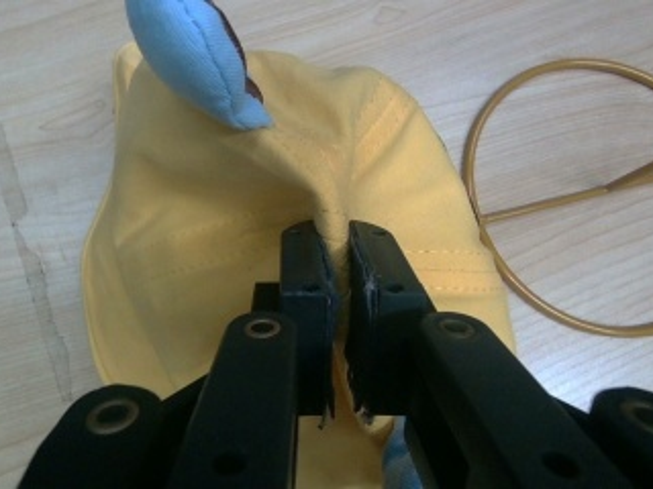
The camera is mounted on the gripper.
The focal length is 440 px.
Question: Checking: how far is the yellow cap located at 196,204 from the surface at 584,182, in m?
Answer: 0.221 m.

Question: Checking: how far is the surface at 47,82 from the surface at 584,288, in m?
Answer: 0.309 m.

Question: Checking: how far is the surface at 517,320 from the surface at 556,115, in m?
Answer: 0.123 m.

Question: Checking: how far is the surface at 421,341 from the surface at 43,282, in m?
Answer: 0.205 m.

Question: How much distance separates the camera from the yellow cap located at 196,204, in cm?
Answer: 13.5 cm.

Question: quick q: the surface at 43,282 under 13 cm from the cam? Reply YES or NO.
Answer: NO.

